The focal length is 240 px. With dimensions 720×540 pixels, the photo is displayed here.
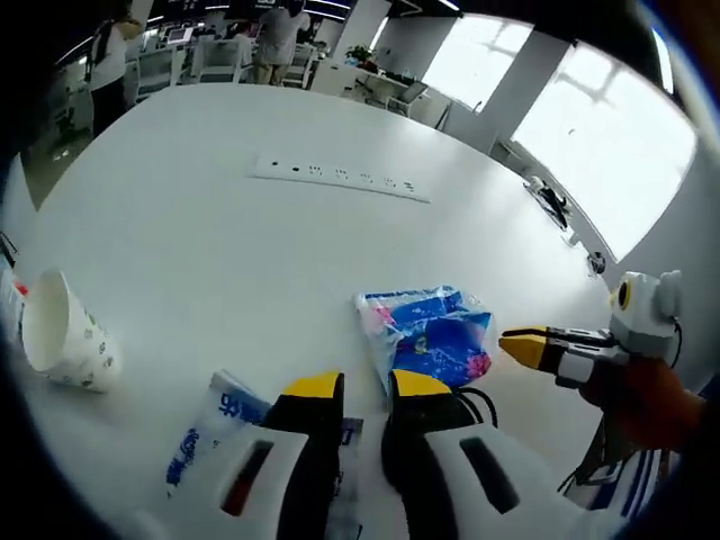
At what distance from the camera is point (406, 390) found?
86mm

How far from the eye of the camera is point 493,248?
1.293ft

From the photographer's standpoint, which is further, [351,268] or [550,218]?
[550,218]

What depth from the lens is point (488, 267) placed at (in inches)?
13.65

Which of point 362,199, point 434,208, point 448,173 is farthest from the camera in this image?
point 448,173

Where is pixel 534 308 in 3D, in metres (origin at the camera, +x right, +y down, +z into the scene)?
(0.296, 0.071, 0.338)

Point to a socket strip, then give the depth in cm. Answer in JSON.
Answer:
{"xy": [338, 178], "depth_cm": 33.3}

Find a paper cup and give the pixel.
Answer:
(62, 332)

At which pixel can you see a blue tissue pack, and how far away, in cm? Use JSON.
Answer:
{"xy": [433, 338], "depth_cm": 20.5}

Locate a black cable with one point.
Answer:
(488, 403)

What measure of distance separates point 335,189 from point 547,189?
5.011 feet

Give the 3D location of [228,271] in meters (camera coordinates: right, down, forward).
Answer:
(-0.122, 0.003, 0.185)

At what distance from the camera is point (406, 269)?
0.270 metres

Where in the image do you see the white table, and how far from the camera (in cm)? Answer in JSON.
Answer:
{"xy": [225, 225], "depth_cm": 21.1}

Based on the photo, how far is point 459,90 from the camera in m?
2.634

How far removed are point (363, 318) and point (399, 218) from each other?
17.4 centimetres

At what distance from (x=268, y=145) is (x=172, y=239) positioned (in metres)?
0.232

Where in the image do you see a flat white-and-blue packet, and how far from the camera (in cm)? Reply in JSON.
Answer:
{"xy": [214, 433], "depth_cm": 10.0}

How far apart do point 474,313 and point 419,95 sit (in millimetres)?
2999

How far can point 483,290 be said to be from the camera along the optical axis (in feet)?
0.994

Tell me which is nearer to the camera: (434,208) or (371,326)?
(371,326)

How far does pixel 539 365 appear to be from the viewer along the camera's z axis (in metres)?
0.153

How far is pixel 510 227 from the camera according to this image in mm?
501
